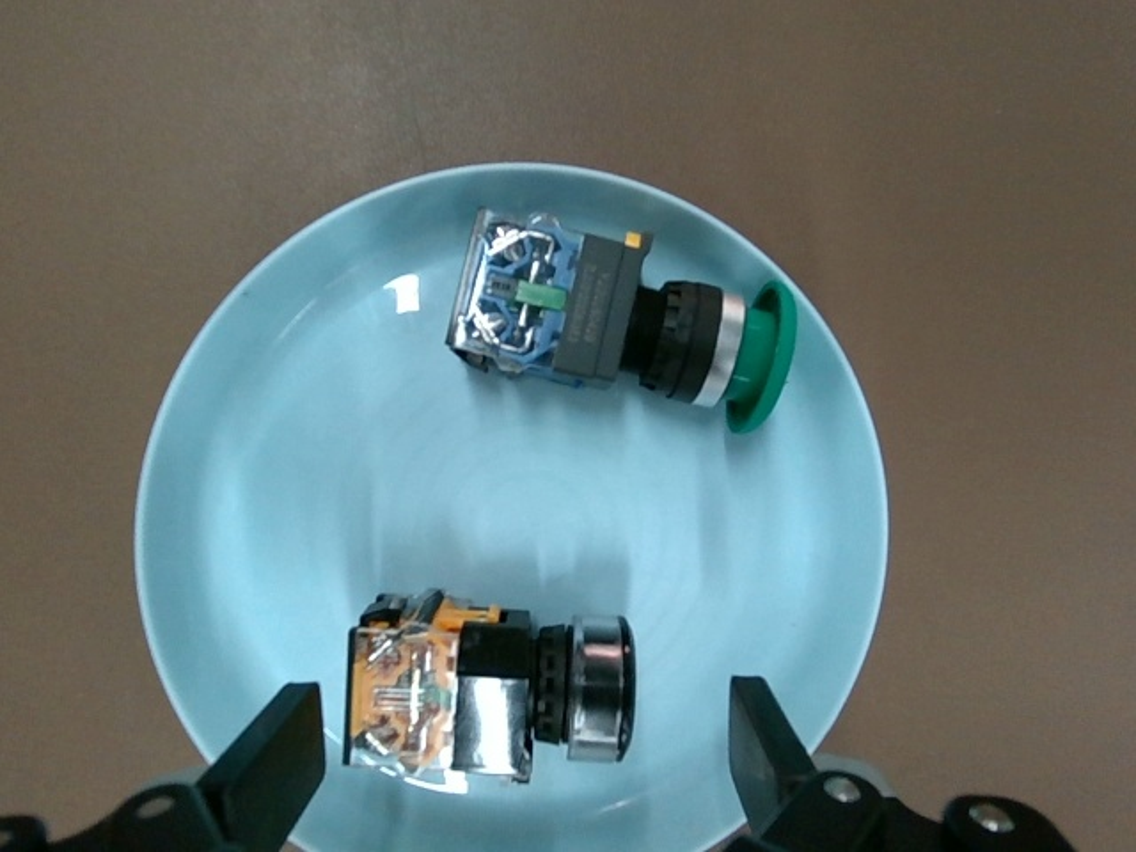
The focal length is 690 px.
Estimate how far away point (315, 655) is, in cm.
18.0
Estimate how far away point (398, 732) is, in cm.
15.6
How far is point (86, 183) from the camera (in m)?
0.172
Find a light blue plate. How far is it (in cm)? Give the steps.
Position in the image: (332, 462)
Endpoints: (139, 508), (884, 508)
Size in the image = 884 - 139 = 745 px
Real size: about 18.2 cm
Depth = focal length * real size / size in the image = 690 * 18.2 / 745 = 16.9 cm
